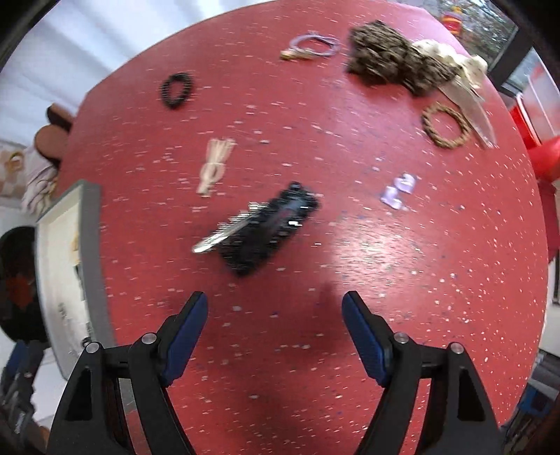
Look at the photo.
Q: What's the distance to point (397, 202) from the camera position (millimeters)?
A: 130 millimeters
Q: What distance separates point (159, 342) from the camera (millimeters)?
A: 70 millimeters
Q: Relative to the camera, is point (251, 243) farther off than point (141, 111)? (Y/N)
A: N
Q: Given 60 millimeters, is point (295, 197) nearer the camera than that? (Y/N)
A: N
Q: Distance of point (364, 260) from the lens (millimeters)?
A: 132 millimeters
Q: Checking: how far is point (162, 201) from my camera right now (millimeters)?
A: 166 millimeters
